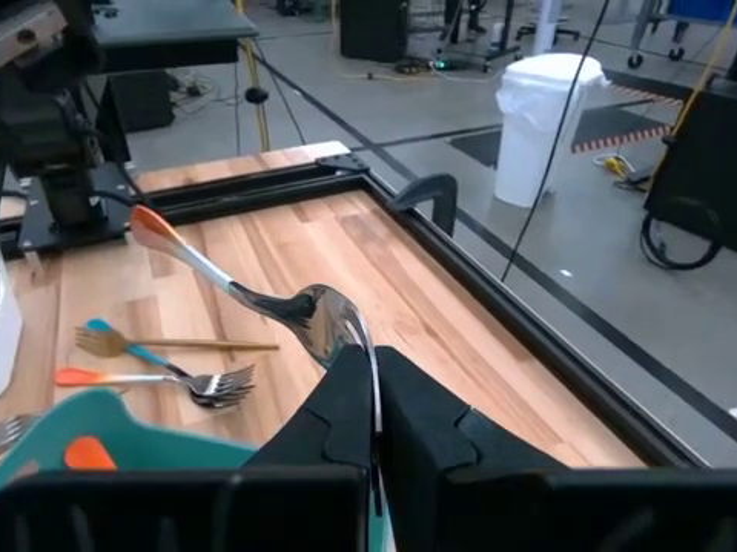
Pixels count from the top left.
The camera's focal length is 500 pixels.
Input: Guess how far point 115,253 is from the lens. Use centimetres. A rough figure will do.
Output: It's about 55 cm away.
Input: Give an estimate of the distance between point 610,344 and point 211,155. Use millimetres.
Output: Straight line: 2244 mm.
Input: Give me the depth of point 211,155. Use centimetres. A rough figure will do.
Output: About 281 cm from the camera.
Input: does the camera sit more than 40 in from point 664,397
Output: yes
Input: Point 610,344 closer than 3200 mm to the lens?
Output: yes
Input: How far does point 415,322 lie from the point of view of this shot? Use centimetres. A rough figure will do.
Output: Close to 47 cm.
